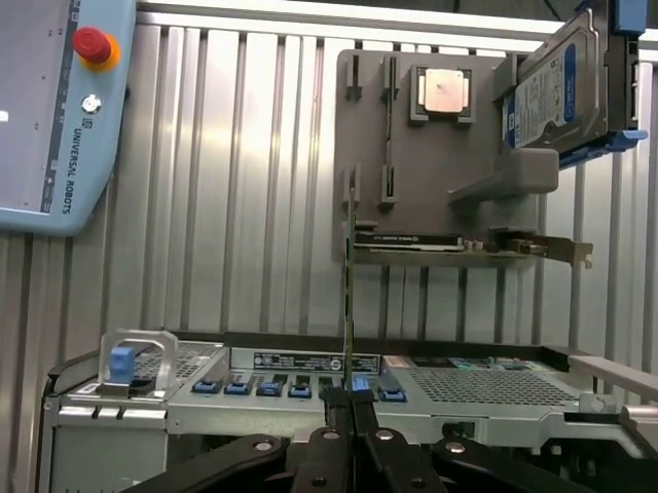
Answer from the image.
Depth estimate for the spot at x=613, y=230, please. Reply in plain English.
The depth of the spot at x=613, y=230 is 0.420 meters.
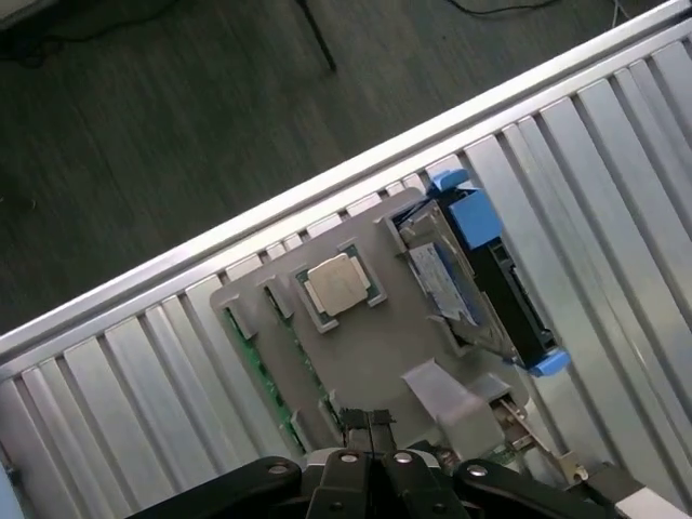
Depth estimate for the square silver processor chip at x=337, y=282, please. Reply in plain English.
The depth of the square silver processor chip at x=337, y=282 is 0.356 meters.
